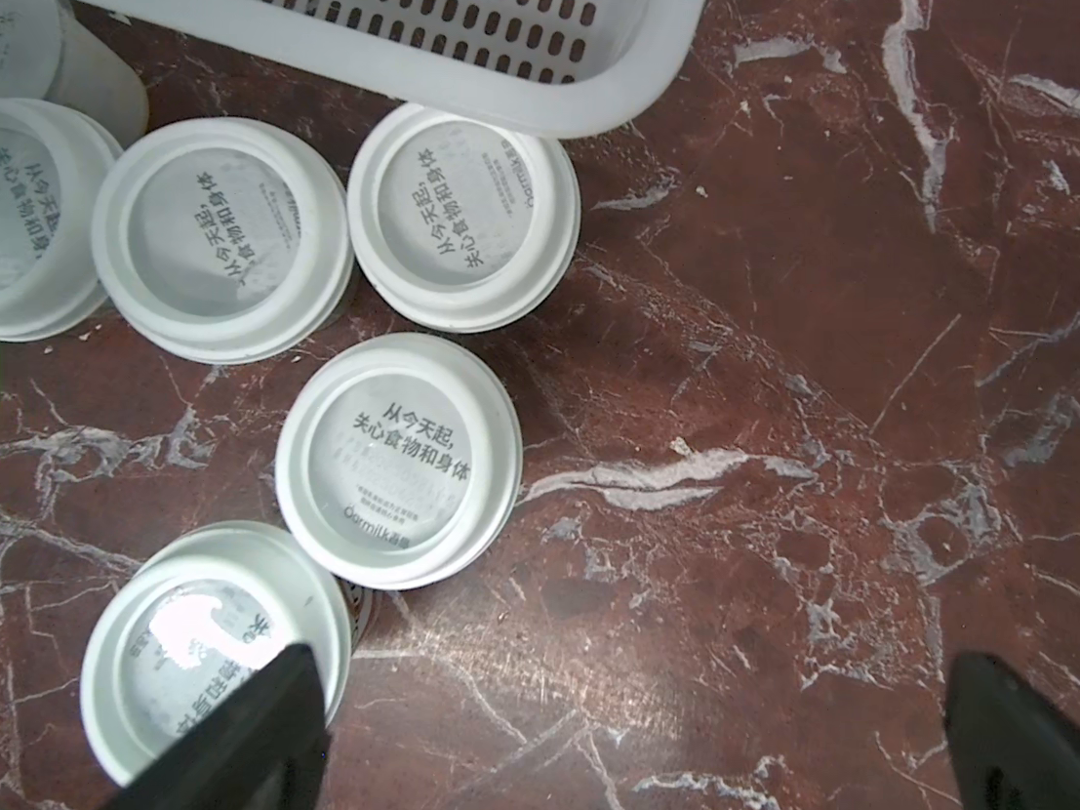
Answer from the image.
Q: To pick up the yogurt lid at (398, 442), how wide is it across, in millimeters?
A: 69 mm.
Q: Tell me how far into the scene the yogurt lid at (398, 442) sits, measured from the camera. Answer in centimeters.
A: 20.2 cm.
